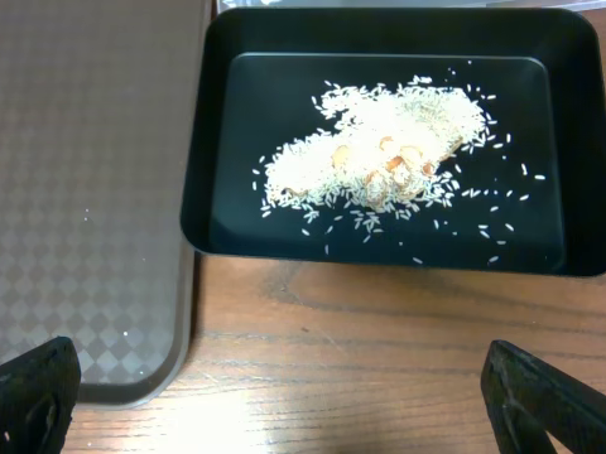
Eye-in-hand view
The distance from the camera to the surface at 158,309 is 11.2 in.
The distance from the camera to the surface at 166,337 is 11.0 in.
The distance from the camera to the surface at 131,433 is 10.6 in.
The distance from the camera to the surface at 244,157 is 12.2 in.
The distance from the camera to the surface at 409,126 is 12.2 in.
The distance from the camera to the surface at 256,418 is 10.7 in.
